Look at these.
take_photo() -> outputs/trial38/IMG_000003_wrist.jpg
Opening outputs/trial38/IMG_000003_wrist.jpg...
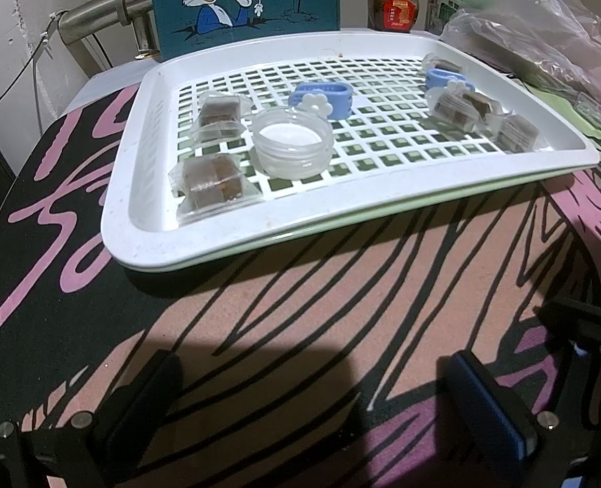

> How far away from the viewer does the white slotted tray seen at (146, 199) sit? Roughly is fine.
0.14 m
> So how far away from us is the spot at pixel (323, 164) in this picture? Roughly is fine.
0.16 m
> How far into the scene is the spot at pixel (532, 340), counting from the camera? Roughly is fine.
0.11 m
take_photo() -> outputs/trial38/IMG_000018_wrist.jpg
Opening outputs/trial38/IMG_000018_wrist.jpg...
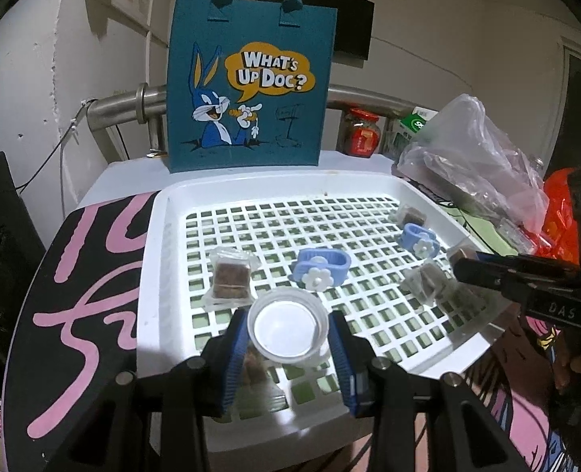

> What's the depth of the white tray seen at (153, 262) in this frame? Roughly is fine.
0.15 m
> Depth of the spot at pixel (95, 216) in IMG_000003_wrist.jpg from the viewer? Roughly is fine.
0.17 m
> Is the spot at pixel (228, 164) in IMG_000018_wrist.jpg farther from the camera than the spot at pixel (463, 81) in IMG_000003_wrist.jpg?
Yes
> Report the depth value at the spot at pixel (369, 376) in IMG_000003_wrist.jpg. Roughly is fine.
0.11 m
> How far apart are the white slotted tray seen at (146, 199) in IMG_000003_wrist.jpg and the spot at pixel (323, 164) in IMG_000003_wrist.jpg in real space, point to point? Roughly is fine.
0.09 m
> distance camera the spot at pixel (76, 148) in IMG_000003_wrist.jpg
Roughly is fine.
0.23 m
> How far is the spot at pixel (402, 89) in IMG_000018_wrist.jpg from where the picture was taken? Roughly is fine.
1.56 m
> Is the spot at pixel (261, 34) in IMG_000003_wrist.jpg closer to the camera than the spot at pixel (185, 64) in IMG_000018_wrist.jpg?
No
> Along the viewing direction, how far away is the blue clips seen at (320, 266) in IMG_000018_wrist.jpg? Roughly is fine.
0.17 m
